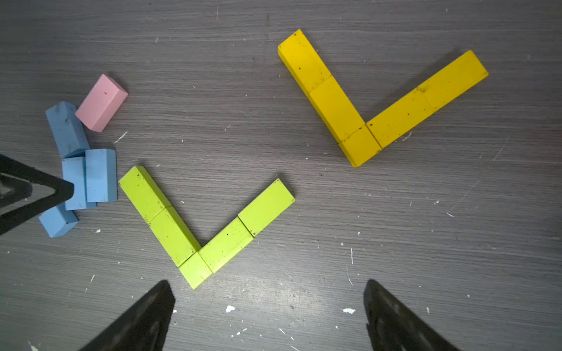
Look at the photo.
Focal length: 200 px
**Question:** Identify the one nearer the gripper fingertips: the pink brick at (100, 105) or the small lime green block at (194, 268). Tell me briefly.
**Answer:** The closer one is the small lime green block.

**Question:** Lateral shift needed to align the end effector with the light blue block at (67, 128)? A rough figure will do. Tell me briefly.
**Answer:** My estimate is 26 cm left.

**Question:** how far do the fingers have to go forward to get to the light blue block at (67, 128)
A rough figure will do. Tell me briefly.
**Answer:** 18 cm along the approach axis.

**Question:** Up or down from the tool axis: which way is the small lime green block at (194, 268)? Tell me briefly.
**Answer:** It's down in the gripper's frame.

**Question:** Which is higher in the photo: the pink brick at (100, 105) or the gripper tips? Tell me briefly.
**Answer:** The pink brick at (100, 105) is higher in the photo.

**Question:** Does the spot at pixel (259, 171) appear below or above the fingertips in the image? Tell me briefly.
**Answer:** The spot at pixel (259, 171) appears above the fingertips in the image.

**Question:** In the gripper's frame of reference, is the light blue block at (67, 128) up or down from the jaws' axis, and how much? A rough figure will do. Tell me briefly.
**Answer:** You'd move 3 cm up.

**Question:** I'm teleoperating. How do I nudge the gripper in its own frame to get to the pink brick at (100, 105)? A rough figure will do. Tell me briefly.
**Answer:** Move 21 cm left, 5 cm up and 19 cm forward.

